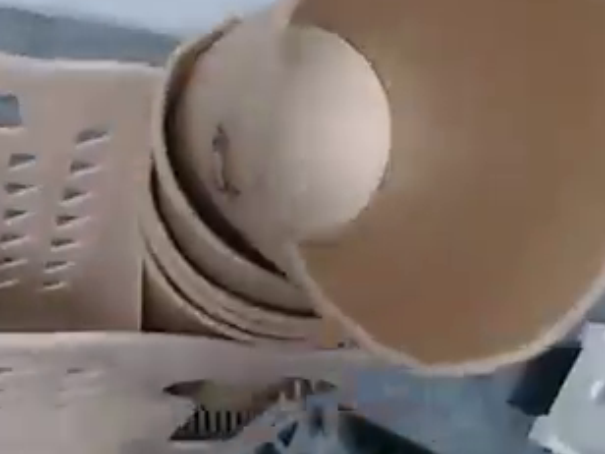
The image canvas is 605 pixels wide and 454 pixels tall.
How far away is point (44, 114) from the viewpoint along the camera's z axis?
9.61 inches

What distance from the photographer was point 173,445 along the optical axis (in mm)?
289

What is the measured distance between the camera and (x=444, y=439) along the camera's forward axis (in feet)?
1.27

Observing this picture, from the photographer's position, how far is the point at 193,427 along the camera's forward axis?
274 millimetres

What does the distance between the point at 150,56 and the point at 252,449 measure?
1.127ft

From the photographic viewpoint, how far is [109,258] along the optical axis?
313mm

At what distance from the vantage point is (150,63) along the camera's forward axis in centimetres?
43.5

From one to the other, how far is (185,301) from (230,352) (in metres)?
0.02

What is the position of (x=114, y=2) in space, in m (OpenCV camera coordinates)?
(-0.087, -0.104, 0.436)

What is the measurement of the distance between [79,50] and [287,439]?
33.7 cm

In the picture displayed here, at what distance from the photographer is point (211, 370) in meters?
0.22

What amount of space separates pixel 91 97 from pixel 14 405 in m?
0.08

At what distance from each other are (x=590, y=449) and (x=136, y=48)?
0.971 ft

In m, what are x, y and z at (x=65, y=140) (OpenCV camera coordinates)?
(-0.064, -0.023, 0.253)

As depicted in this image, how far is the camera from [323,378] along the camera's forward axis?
23.4 cm

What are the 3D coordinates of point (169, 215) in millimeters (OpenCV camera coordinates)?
(-27, -2, 189)

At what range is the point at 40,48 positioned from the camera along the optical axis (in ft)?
1.38

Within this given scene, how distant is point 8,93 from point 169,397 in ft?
0.29
